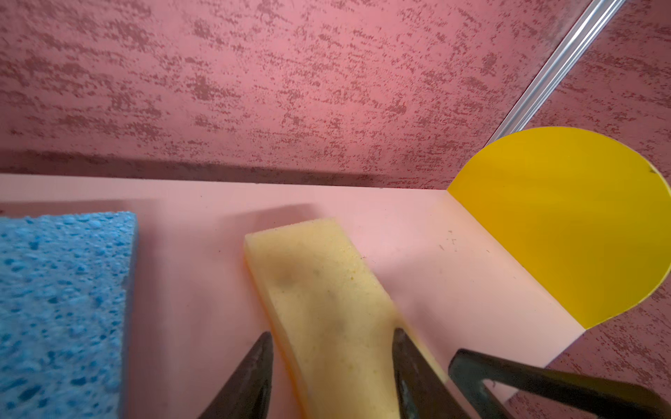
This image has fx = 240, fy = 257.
end effector approach distance the yellow sponge at pixel (x=334, y=315): 2.7 cm
vertical end effector jog to the blue sponge at pixel (x=66, y=258) in wrist frame: up by 2.1 cm
the blue sponge at pixel (x=66, y=258) sideways correction: left by 11.9 cm
